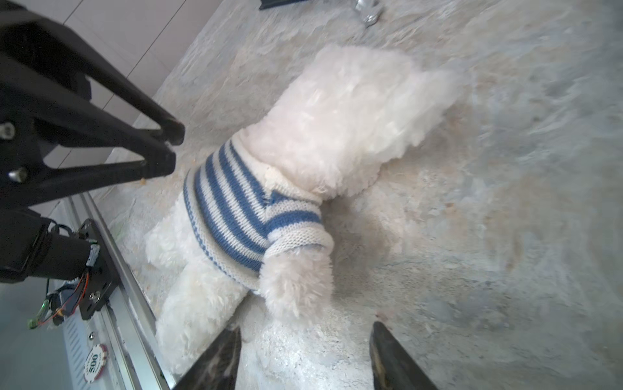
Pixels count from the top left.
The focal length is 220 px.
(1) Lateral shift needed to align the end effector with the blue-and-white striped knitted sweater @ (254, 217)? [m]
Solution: 0.030 metres left
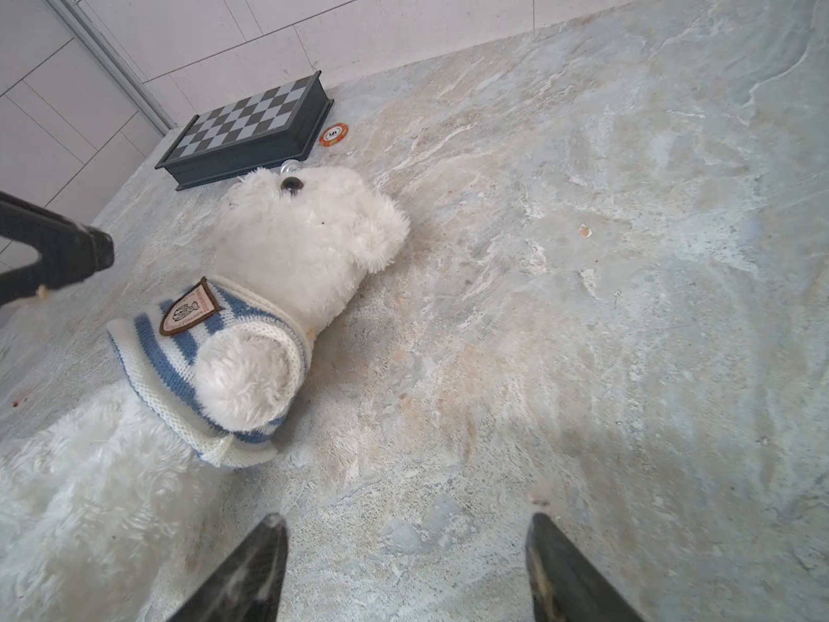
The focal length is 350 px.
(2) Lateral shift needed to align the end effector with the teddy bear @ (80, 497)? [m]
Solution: 0.164 metres left
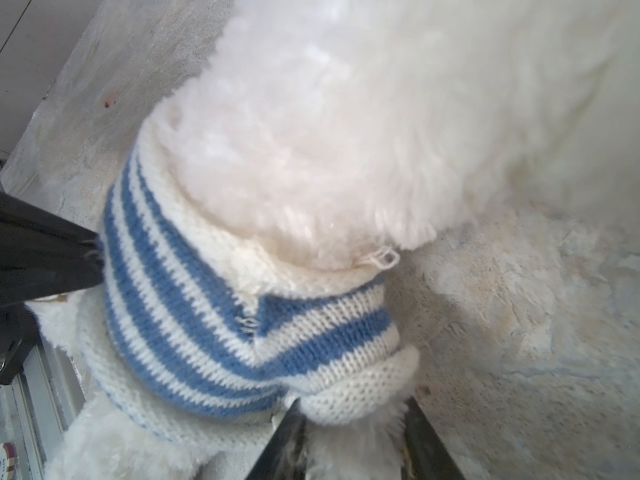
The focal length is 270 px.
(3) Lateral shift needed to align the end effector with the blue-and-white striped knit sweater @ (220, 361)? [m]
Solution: 0.037 metres left
